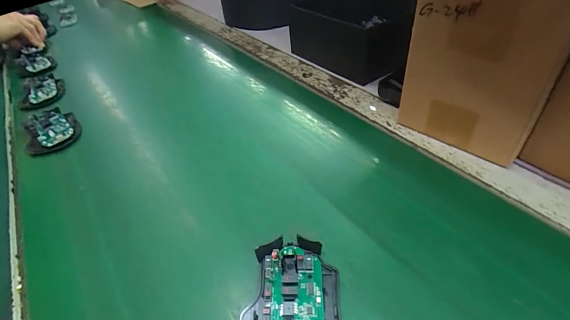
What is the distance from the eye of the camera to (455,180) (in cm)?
32.4

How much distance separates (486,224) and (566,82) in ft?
0.476

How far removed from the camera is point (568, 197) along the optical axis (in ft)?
0.973

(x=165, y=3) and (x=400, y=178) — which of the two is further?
(x=165, y=3)

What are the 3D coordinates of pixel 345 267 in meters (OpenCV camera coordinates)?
(0.052, 0.092, 0.270)

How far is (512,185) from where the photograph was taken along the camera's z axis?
31.3cm

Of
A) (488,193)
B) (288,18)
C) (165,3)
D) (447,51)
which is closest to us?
(488,193)

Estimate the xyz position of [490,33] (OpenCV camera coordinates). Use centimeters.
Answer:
(19.4, -11.9, 29.5)

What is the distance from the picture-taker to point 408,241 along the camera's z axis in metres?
0.286

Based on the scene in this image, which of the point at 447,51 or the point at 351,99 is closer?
the point at 447,51

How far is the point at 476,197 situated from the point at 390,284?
5.00 inches

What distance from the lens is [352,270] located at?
0.876ft

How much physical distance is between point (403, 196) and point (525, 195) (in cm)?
11.1

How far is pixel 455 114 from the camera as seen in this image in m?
0.350

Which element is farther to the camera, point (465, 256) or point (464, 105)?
point (464, 105)

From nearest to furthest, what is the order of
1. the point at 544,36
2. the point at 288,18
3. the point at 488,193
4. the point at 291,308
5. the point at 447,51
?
the point at 291,308
the point at 544,36
the point at 488,193
the point at 447,51
the point at 288,18

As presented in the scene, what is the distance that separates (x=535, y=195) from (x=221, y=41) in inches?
27.32

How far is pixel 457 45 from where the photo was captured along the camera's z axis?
0.325 meters

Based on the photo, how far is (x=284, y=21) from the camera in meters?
0.773

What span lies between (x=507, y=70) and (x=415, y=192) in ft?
0.464

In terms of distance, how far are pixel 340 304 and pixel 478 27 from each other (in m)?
0.288

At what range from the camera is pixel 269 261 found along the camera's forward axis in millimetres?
266

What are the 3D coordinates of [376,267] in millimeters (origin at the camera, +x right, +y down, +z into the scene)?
(78, 93, 270)
